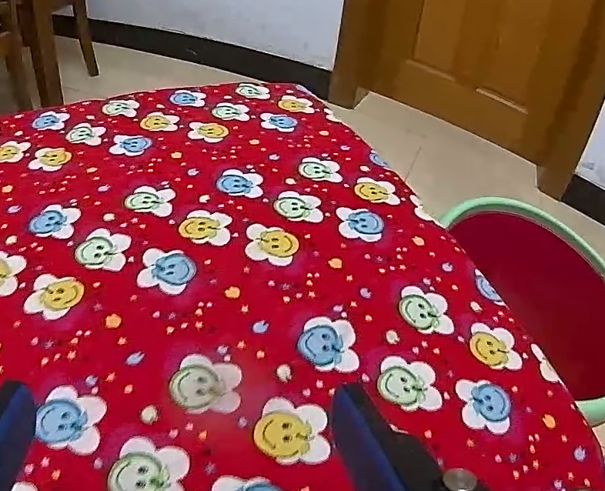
Input: Kindly provide the distance between the surface at (314, 140) and the surface at (166, 456). In cm, please. Roughly is fine. Don't use digits.
Output: Thirty-two centimetres.
Input: From the camera, how far is the surface at (198, 485)? In cm, please. Roughly is fine. Don't use digits.
Output: Nineteen centimetres.
Input: Would the surface at (166, 456) be farther from the viewpoint than the surface at (314, 140)?
Output: No.
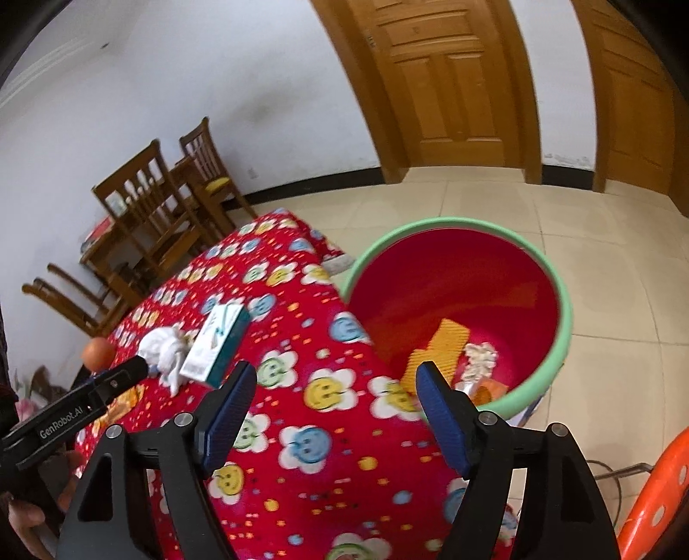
Input: Kindly provide the distance between the surface at (419, 295) and the surface at (326, 231). In cm, please. Roughly is fine. Don't use digits.
Output: One hundred sixteen centimetres.
Input: From the camera, how far is the surface at (319, 185)? In cm, please. Roughly is fine. Don't use digits.
Output: One hundred eighty-four centimetres.
Input: Would the surface at (409, 255) be farther from the viewpoint than the surface at (326, 231)?
Output: No.
